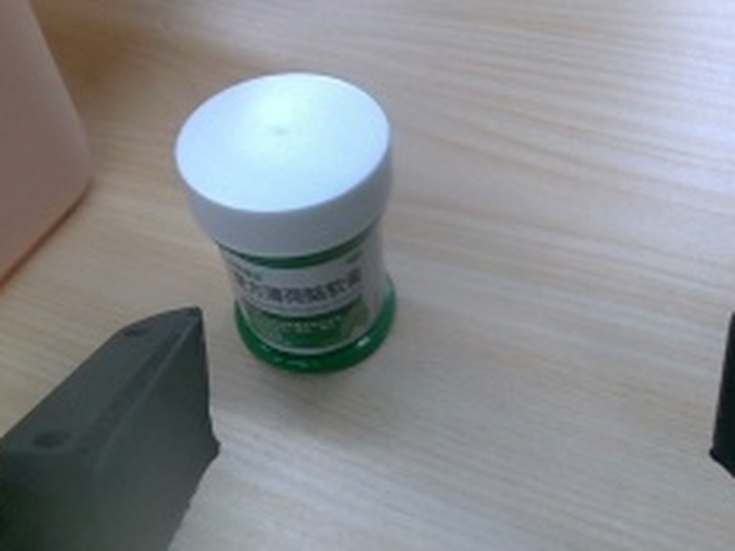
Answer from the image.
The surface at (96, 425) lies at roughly 70 mm from the camera.
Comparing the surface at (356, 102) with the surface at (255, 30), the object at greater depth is the surface at (255, 30).
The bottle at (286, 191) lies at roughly 121 mm from the camera.
